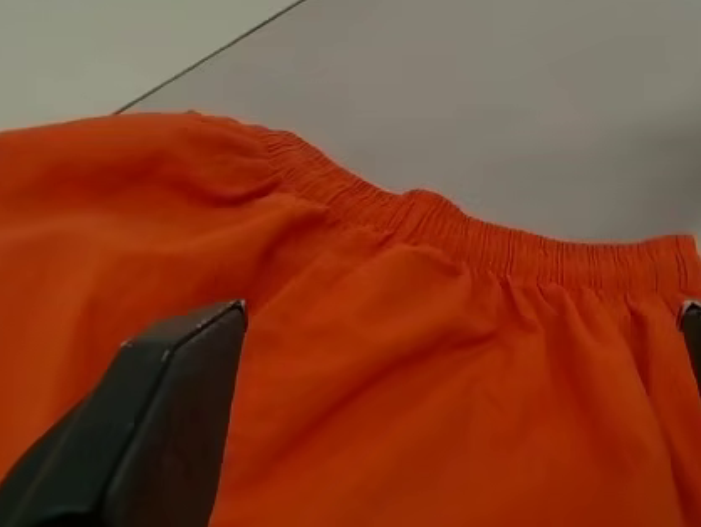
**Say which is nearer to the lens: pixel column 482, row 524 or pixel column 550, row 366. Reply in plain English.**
Pixel column 482, row 524 is nearer the lens.

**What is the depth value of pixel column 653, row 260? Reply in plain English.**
Depth: 269 mm.

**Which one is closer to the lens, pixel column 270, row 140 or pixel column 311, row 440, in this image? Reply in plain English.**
Pixel column 311, row 440 sits closer.

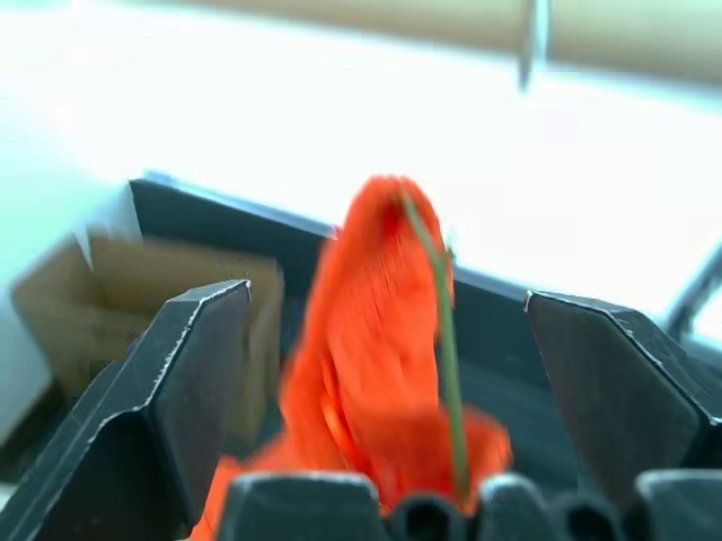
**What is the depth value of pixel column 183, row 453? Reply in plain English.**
Depth: 65 mm.

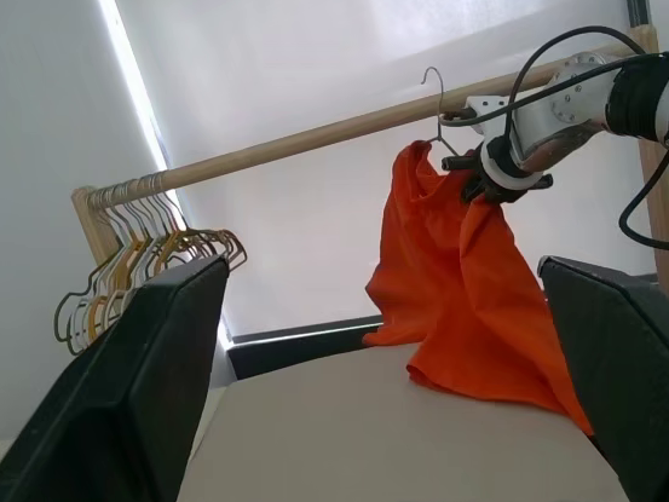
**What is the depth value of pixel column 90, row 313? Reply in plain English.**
Depth: 629 mm.

